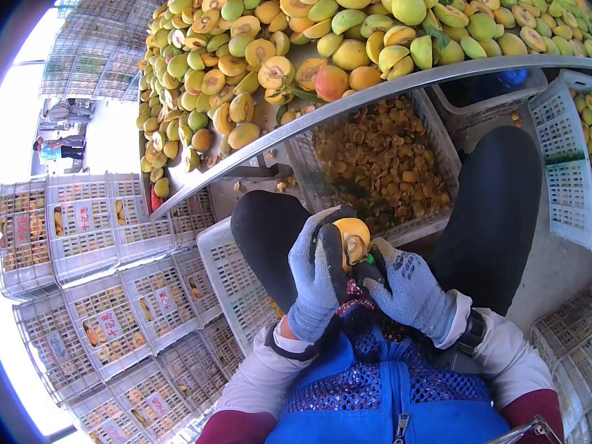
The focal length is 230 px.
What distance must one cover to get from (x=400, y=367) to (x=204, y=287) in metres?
0.962

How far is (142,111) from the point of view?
593 millimetres

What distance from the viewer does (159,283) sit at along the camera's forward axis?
0.792 m

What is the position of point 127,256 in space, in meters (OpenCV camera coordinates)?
(-0.625, 0.119, 0.658)

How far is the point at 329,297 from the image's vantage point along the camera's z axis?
0.745 ft

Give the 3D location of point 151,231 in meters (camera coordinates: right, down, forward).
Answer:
(-0.578, 0.034, 0.770)

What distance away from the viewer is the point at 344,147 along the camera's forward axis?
2.096 ft

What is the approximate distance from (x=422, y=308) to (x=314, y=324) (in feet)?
0.421

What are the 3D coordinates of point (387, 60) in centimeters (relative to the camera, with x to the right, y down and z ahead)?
(12.5, -23.7, 24.8)

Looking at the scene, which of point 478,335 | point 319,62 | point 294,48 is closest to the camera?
point 478,335

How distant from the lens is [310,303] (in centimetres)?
24.5

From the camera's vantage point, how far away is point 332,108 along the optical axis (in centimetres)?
31.1

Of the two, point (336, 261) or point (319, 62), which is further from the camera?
point (319, 62)

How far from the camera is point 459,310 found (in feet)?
0.655

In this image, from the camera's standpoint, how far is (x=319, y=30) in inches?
11.43

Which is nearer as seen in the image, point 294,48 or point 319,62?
point 319,62

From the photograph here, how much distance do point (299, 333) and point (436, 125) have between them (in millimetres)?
471

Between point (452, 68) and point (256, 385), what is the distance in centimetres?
55.5

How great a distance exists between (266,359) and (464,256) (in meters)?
0.336

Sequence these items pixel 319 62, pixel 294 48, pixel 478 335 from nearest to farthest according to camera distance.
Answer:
pixel 478 335
pixel 319 62
pixel 294 48

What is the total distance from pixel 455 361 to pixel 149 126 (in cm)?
88.3

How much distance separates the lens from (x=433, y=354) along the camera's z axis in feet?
0.683

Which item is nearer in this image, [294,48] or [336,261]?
[336,261]
